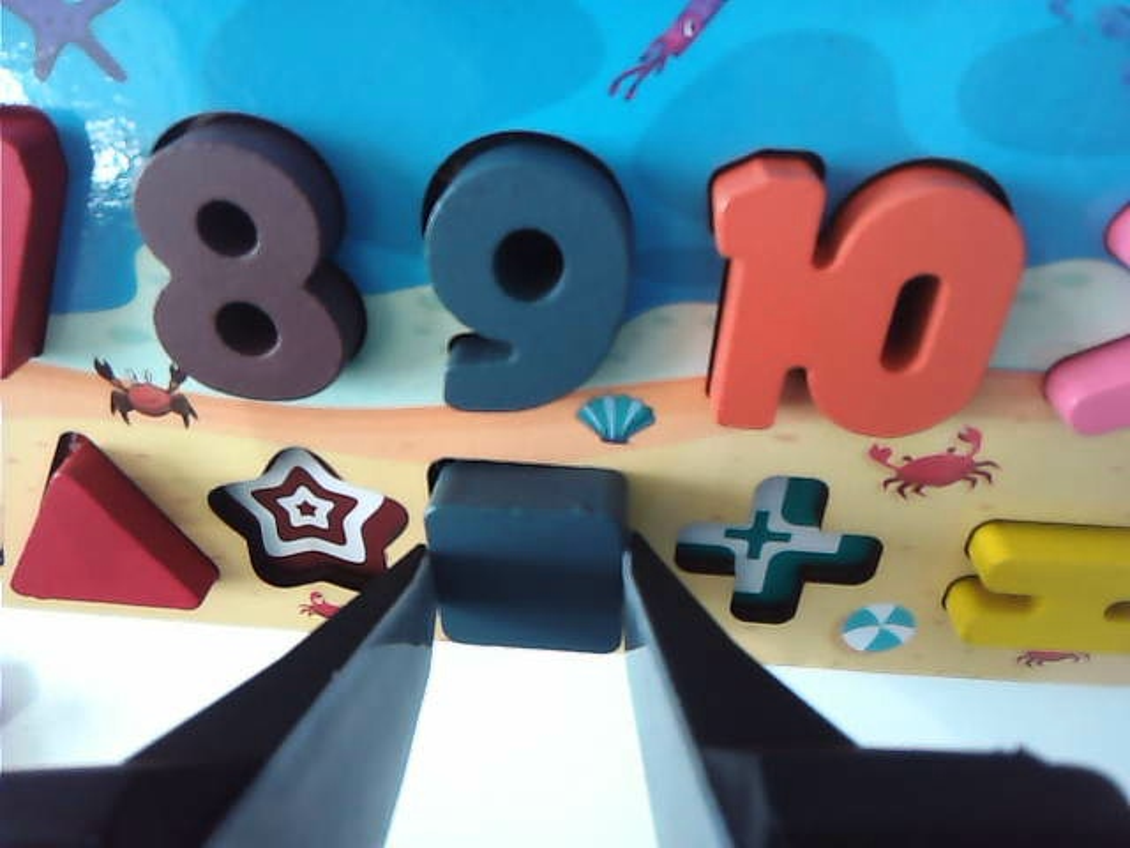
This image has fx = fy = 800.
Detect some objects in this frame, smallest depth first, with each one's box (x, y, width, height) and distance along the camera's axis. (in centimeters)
- dark red puzzle piece: [0, 104, 67, 274], 10.4 cm
- orange number ten: [708, 154, 316, 282], 11.4 cm
- pink puzzle piece: [1045, 205, 85, 230], 11.4 cm
- yellow puzzle piece: [945, 521, 185, 131], 13.4 cm
- red triangle block: [11, 433, 208, 177], 14.0 cm
- green cross block: [674, 477, 209, 147], 14.7 cm
- red star block: [208, 447, 200, 143], 15.1 cm

